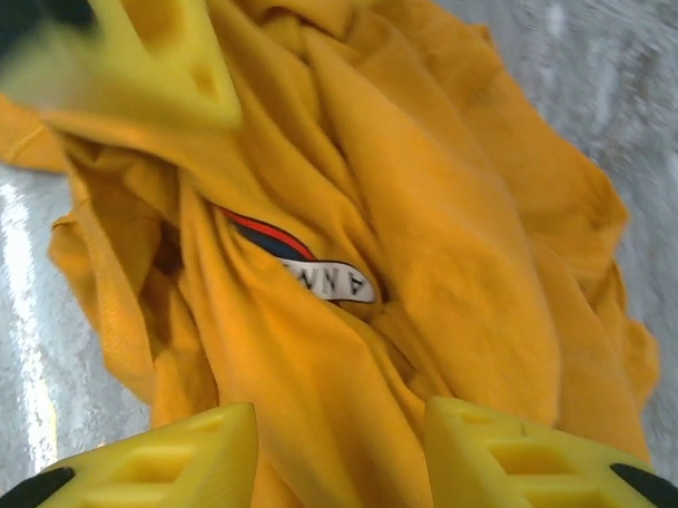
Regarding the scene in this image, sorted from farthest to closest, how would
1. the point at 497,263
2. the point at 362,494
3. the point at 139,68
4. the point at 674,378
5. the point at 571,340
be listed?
the point at 674,378, the point at 571,340, the point at 497,263, the point at 362,494, the point at 139,68

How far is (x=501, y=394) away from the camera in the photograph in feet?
0.49

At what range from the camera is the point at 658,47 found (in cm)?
36.3

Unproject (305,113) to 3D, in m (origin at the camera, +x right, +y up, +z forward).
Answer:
(-0.015, 0.062, 0.191)

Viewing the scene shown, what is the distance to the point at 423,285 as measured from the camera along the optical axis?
173mm

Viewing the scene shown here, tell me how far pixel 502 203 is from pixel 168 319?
156mm

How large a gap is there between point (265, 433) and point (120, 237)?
98 millimetres

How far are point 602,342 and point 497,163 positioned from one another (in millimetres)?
123

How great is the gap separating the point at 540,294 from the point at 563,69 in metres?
0.25

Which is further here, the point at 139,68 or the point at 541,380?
the point at 541,380

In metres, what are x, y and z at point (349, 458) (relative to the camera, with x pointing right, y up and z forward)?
(0.003, -0.069, 0.146)

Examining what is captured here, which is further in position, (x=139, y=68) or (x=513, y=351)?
(x=513, y=351)

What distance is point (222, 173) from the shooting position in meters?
0.16

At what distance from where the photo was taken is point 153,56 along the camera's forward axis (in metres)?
0.07

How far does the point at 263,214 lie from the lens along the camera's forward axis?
169 mm

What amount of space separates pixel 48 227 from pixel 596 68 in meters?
0.40

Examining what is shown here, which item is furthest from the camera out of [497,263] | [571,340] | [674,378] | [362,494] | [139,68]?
[674,378]

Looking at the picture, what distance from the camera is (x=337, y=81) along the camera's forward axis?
0.20m

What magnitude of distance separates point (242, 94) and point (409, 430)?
14.9 cm

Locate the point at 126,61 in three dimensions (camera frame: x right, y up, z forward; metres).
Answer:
(-0.032, 0.029, 0.066)

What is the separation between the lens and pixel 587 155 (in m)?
0.32

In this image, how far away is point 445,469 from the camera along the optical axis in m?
0.08

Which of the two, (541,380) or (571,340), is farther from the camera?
(571,340)
